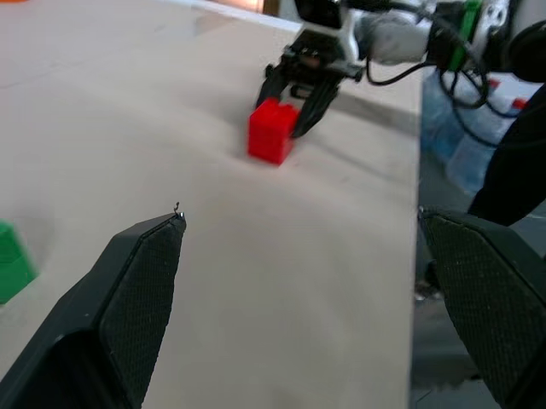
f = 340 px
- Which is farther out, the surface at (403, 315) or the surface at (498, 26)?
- The surface at (498, 26) is more distant.
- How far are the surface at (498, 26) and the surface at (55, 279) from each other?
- Looks like 41 cm.
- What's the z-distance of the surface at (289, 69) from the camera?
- Estimated at 33 cm.
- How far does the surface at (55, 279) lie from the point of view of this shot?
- 18 cm from the camera.
